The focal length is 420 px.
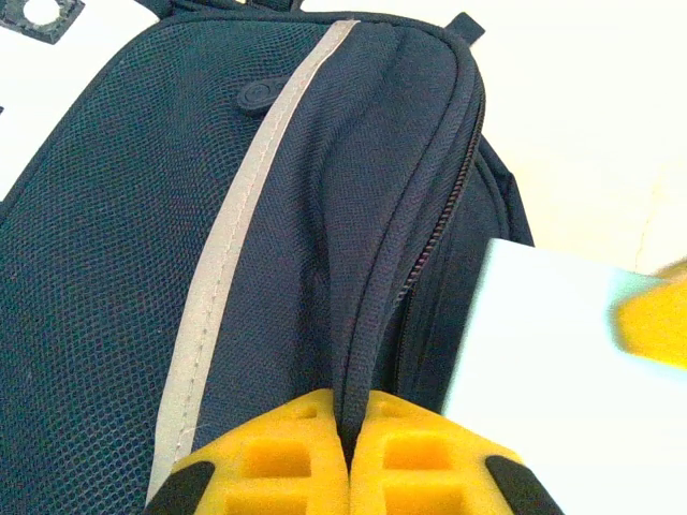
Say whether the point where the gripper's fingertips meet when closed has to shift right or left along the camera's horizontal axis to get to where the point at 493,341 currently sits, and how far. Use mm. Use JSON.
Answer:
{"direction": "right", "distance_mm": 44}

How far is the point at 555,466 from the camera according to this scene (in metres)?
0.120

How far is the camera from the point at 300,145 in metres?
0.120

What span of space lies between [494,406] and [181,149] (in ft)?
0.439

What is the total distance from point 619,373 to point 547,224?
20.1 cm

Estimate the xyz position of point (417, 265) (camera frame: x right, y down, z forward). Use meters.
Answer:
(0.016, 0.002, 0.094)

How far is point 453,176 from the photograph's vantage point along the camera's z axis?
0.327 ft

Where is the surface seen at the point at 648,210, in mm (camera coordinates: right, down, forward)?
(235, -36, 322)

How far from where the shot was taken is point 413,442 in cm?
7.2

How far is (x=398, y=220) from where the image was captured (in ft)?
0.292

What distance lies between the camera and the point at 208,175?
5.60 inches

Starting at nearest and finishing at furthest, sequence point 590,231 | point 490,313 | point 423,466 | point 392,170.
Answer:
point 423,466, point 392,170, point 490,313, point 590,231

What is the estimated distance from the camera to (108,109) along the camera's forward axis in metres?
0.163

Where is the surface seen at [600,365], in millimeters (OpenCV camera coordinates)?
(76, 32, 124)

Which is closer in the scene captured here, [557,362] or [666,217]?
[557,362]

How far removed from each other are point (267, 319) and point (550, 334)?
8.5cm

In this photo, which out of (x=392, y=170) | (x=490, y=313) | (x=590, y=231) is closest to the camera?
(x=392, y=170)

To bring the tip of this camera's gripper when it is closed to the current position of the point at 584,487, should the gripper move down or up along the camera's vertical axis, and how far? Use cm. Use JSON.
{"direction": "down", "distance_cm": 3.0}

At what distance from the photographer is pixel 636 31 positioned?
0.375 m

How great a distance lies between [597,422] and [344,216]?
9.6 cm

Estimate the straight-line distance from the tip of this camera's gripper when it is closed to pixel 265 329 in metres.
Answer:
0.033

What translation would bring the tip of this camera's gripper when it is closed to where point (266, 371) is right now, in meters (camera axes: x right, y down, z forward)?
(-0.022, -0.005, 0.017)

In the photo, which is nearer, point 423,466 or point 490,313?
point 423,466

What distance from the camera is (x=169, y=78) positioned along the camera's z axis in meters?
0.165

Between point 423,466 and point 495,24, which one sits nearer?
point 423,466

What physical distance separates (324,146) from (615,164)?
0.998 ft

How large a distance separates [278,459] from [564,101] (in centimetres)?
36.2
